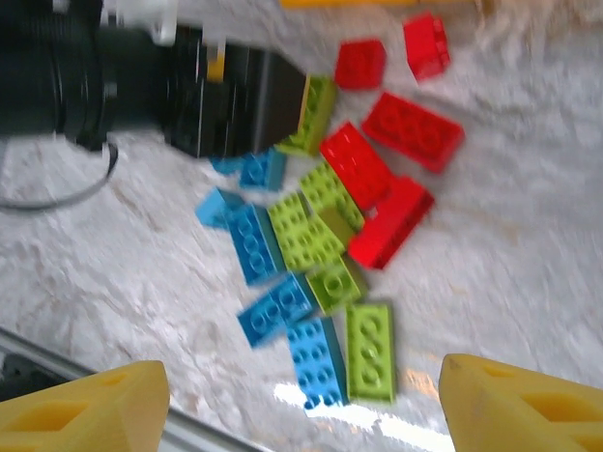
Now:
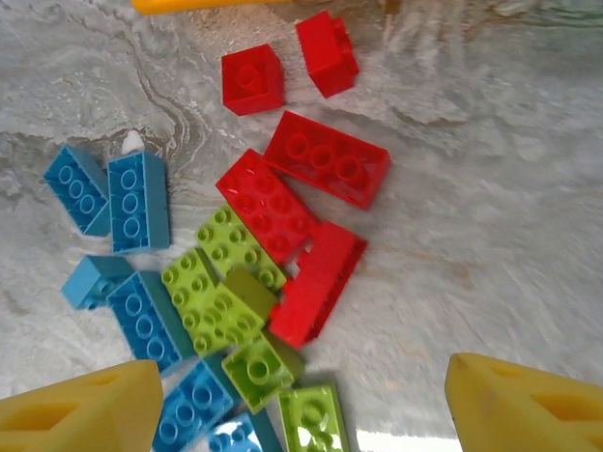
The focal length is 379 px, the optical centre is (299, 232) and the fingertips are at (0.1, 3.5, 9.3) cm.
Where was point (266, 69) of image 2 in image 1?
[372, 56]
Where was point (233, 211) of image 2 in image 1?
[330, 165]
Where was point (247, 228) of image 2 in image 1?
[340, 179]
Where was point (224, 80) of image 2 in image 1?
[339, 63]
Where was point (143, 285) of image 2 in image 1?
[255, 214]
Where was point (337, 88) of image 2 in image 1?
[429, 75]
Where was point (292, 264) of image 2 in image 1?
[371, 210]
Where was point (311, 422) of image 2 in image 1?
[368, 331]
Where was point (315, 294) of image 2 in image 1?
[386, 230]
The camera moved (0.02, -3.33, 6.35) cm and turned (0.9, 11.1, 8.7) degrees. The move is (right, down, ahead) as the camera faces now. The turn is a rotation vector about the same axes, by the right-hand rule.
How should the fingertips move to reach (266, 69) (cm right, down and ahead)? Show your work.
Same point in image 1: (372, 56)
Lens distortion: small
Without the rotation = (372, 56) rotated by (-0.9, -11.1, -8.7) degrees = (271, 62)
Parallax in y = 62 - 69 = -7 px, too small to triangulate
Depth by eye: about 21.9 cm
Right of the camera = (x - centre x) * depth / focal length = (266 - 299) * 21.9 / 379 = -1.9 cm
Down from the camera = (y - centre y) * depth / focal length = (69 - 232) * 21.9 / 379 = -9.4 cm
From the fingertips = (right, down, depth) - fingertips = (-1.9, -9.4, 21.9) - (0.1, 3.5, 9.3) = (-2.0, -12.9, 12.6) cm
Would closing now pinch that exact spot? no
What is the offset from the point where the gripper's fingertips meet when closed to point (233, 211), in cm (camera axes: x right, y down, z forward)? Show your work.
Same point in image 1: (330, 165)
Lens distortion: small
Without the rotation = (330, 165) rotated by (-0.9, -11.1, -8.7) degrees = (247, 172)
Parallax in y = 172 - 211 = -39 px
Pixels from centre = 172 - 232 = -60 px
Depth = (focal length * move down - pixels from centre * move ahead) / parallax = (379 * (-3.33) - (-60) * 6.35) / (-39) = (-1262.07 - (-381)) / (-39) = -881.07 / (-39) = 22.6 cm
Right of the camera = (x - centre x) * depth / focal length = (233 - 299) * 22.6 / 379 = -3.9 cm
Down from the camera = (y - centre y) * depth / focal length = (211 - 232) * 22.6 / 379 = -1.3 cm
From the fingertips = (right, down, depth) - fingertips = (-3.9, -1.3, 22.6) - (0.1, 3.5, 9.3) = (-4.0, -4.8, 13.3) cm
Would closing now pinch that exact spot? no
